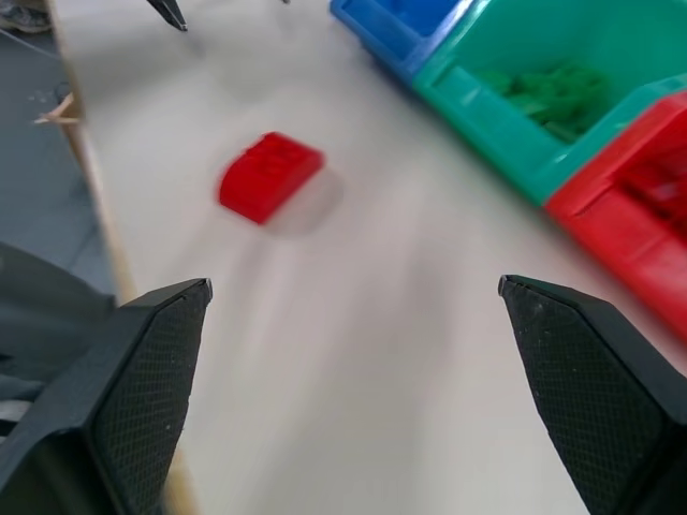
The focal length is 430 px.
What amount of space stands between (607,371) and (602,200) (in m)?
0.176

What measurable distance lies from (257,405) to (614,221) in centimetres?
19.1

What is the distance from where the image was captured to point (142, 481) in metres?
0.065

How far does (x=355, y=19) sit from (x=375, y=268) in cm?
18.7

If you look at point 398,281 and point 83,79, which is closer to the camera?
point 398,281

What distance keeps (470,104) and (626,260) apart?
0.383ft

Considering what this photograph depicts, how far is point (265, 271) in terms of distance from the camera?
0.218 m

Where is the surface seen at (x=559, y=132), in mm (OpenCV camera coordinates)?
(137, -77, 259)

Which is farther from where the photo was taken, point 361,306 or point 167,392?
point 361,306

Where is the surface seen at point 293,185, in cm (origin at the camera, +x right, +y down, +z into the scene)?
(-2.5, -4.0, 23.8)

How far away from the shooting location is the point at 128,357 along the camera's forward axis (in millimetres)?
63

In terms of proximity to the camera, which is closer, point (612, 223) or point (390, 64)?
point (612, 223)

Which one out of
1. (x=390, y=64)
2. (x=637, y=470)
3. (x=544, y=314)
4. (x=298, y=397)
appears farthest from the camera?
(x=390, y=64)

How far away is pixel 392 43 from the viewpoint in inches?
10.84

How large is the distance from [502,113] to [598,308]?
0.185 m

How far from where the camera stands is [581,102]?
28.1 cm

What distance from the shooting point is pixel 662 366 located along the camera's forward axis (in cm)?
6.3

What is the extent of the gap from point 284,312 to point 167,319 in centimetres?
12.8

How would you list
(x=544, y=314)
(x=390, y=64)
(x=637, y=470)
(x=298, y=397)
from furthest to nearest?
1. (x=390, y=64)
2. (x=298, y=397)
3. (x=544, y=314)
4. (x=637, y=470)

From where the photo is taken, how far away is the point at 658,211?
0.199m

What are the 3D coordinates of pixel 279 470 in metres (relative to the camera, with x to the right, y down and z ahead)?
(-0.022, 0.082, 0.161)

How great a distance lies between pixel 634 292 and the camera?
207mm

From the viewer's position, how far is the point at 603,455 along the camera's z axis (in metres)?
0.066
